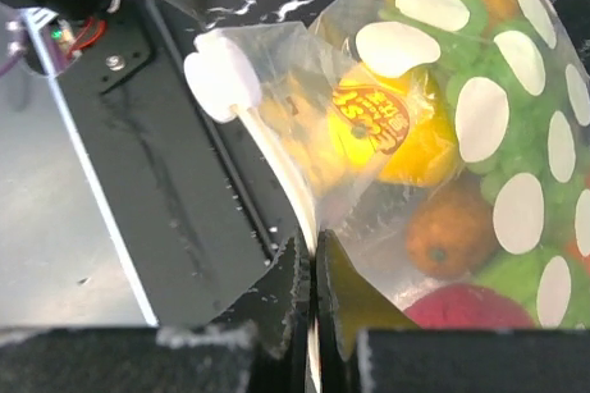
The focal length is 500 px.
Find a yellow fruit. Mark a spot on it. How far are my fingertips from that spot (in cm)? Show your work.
Where the fingertips would meet: at (314, 236), depth ≈ 14.9 cm
Yellow fruit: at (389, 120), depth ≈ 15.9 cm
Forward = object depth - fingertip depth = 15.9 - 14.9 = 1.0 cm
Right of the fingertips ≈ 2.4 cm
Down from the fingertips ≈ -3.5 cm
Total distance = √(forward² + right² + down²) = √(1.0² + 2.4² + (-3.5)²) = 4.4 cm
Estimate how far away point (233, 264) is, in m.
0.42
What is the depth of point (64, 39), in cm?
50.5
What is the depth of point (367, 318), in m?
0.08
